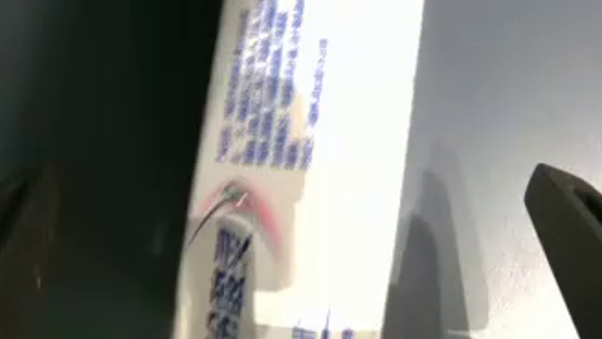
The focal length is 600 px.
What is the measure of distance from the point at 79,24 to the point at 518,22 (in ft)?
0.458

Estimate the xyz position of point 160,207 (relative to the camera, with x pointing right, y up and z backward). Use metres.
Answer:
(-0.046, -0.013, -0.194)

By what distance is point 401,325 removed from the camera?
0.539 feet

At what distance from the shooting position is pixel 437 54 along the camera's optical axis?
174mm

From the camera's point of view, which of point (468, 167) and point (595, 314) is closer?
point (595, 314)

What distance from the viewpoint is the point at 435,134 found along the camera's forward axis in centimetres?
17.1

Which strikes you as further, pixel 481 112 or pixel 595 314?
pixel 481 112

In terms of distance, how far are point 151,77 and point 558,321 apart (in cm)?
14.4

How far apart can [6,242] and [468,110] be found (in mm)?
124

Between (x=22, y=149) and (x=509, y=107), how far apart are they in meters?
0.156

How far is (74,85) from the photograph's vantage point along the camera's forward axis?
20.4 cm

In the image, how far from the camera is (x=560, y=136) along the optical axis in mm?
169

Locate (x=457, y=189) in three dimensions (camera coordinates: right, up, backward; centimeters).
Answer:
(4.2, -0.6, -16.8)

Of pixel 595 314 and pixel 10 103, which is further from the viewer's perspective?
pixel 10 103

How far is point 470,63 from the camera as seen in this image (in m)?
0.173

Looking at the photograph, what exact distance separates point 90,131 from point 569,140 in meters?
0.146

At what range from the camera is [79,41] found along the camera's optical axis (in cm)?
20.6

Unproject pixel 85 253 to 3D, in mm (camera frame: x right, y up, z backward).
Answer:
(-71, -28, -193)

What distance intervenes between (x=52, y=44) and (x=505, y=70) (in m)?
0.147

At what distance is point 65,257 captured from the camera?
193 millimetres

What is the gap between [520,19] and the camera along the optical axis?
0.570 feet
